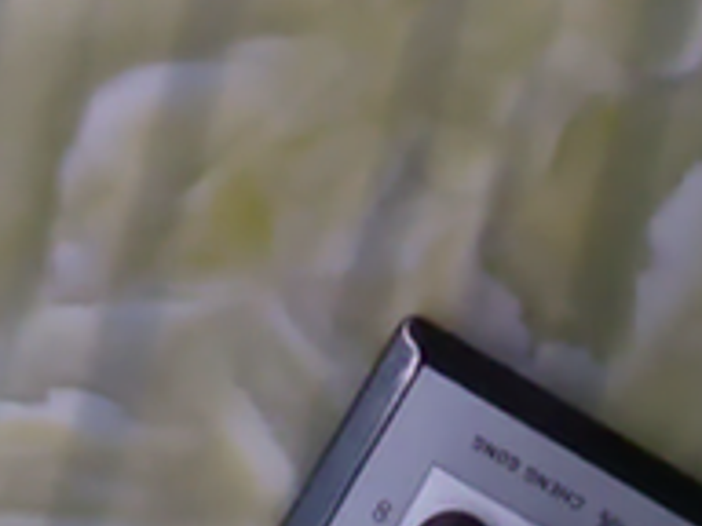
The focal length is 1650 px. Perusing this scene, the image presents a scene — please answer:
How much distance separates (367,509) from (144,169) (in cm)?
7.2

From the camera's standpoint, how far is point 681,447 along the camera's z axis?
29.3cm

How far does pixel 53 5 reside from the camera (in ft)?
0.969

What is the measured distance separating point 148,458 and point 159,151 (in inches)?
2.14

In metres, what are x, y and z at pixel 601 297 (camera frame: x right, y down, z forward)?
(0.045, 0.006, 0.293)

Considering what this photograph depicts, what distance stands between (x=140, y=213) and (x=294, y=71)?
0.122ft

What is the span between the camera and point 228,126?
29.5 centimetres

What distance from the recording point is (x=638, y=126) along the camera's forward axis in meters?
0.293

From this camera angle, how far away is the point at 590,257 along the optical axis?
0.962ft

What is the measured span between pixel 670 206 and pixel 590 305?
2.3 cm

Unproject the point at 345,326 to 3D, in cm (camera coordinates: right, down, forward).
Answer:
(-0.1, 1.1, 29.4)

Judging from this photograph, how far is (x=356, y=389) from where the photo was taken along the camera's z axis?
0.963ft

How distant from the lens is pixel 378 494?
0.908 feet

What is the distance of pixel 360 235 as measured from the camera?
0.964 feet

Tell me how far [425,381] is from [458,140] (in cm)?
4.5

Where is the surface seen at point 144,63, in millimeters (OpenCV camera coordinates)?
(-37, -36, 295)

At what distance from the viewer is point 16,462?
0.966ft

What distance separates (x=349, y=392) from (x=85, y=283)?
0.166ft
